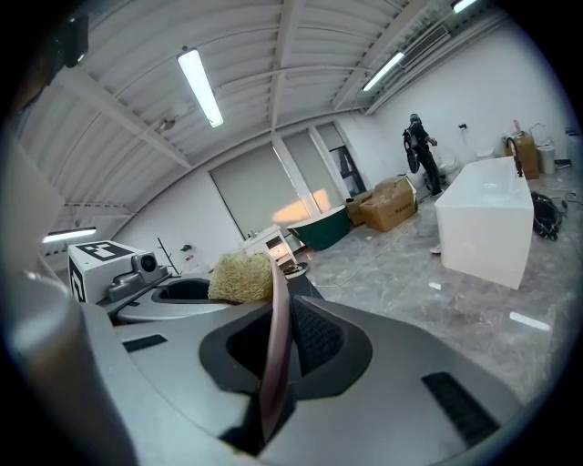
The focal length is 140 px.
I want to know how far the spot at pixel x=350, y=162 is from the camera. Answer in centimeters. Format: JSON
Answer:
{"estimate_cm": 354.7}
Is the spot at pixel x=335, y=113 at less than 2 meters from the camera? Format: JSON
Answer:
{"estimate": false}
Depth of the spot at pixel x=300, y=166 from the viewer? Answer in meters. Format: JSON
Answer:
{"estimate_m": 3.152}
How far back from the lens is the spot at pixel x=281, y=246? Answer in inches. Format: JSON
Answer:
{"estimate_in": 99.9}
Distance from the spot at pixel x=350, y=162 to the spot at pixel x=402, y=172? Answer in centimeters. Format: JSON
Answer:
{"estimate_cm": 171.4}
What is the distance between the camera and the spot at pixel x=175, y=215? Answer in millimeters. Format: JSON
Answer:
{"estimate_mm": 2559}
